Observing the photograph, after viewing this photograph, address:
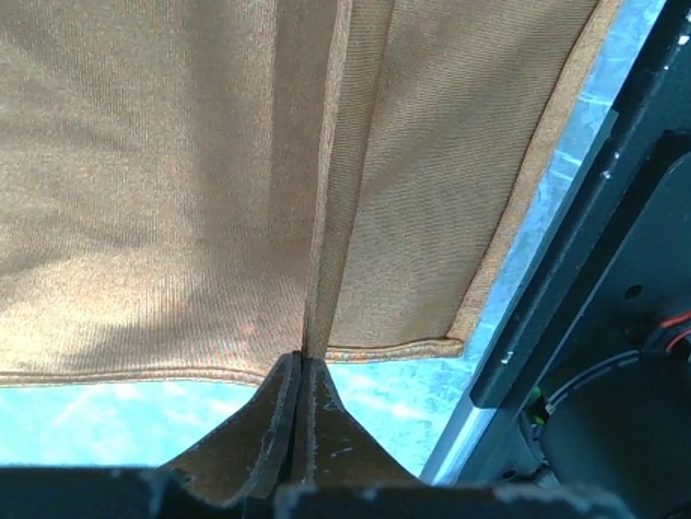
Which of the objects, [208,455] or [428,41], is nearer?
[208,455]

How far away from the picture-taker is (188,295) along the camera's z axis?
0.17 m

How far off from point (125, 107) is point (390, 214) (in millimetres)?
75

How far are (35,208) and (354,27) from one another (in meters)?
0.09

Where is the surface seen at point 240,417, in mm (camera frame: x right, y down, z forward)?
(-18, 27, 100)

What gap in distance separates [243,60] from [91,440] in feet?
0.47

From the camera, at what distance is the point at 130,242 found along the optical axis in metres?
0.16

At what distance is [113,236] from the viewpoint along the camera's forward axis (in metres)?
0.15

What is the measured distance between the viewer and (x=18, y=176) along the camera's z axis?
139 mm

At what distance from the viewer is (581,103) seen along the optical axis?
0.16m

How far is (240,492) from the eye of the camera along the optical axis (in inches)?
2.60

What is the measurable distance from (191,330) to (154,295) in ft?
0.06

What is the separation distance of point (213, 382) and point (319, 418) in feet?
0.35

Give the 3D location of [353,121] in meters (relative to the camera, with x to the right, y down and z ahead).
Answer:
(0.002, -0.033, 0.146)

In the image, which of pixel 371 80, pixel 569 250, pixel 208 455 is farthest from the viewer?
pixel 569 250

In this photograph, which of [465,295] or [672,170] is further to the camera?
[465,295]

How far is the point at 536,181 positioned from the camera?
0.564 feet

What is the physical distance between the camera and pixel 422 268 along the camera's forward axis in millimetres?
183

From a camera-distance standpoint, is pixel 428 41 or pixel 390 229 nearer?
pixel 428 41

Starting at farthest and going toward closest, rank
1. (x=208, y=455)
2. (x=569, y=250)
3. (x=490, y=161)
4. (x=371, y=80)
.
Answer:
1. (x=569, y=250)
2. (x=490, y=161)
3. (x=371, y=80)
4. (x=208, y=455)

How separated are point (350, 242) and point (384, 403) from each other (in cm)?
7.8

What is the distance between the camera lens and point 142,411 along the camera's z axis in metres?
0.20

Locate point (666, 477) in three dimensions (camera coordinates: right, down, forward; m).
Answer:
(0.095, 0.065, 0.171)
